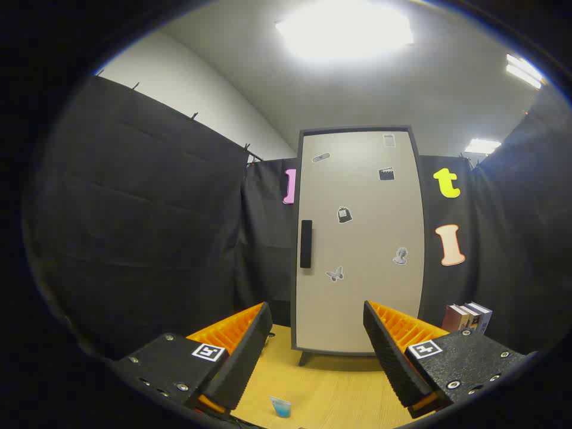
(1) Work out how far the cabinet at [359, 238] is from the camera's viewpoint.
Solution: 0.453 m.
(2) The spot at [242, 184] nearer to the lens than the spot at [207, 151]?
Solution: No.
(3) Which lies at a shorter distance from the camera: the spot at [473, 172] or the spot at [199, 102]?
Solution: The spot at [473, 172].
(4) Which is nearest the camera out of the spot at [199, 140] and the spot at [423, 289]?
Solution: The spot at [423, 289].
